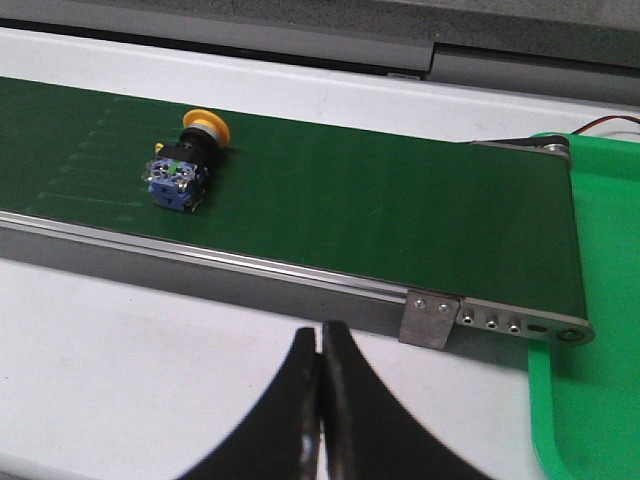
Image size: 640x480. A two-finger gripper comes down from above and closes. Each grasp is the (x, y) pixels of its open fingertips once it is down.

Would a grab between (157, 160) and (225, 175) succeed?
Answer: Yes

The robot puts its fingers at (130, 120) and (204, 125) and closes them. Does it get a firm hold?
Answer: No

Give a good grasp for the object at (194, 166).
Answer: [[149, 158], [232, 187]]

